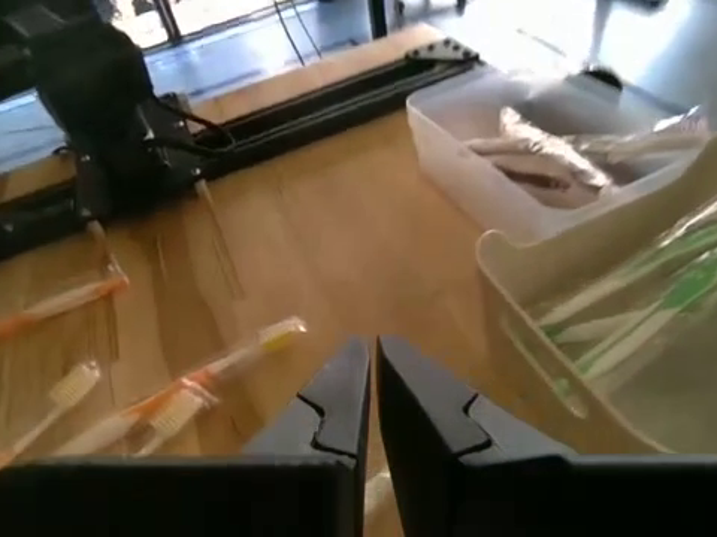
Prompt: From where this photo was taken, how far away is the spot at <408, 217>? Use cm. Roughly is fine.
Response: Around 40 cm.

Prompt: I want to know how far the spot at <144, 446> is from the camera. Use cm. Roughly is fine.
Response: Around 28 cm.

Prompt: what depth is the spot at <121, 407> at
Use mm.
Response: Around 306 mm.

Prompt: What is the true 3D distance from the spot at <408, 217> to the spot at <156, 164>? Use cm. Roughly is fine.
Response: Around 24 cm.

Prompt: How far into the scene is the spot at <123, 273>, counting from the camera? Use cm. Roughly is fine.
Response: Around 39 cm.

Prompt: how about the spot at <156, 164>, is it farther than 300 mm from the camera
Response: Yes.

